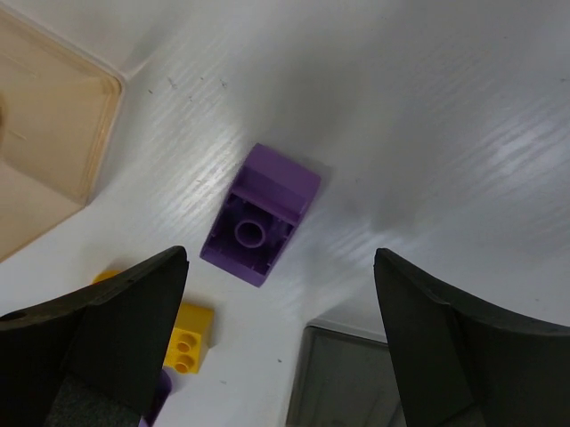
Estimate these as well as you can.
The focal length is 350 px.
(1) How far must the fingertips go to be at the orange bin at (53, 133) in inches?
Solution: 4.9 in.
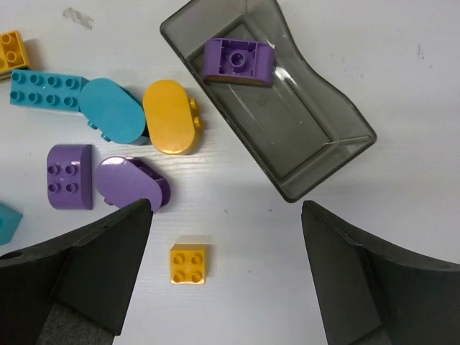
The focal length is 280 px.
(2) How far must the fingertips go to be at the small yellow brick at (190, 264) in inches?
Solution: 5.0 in.
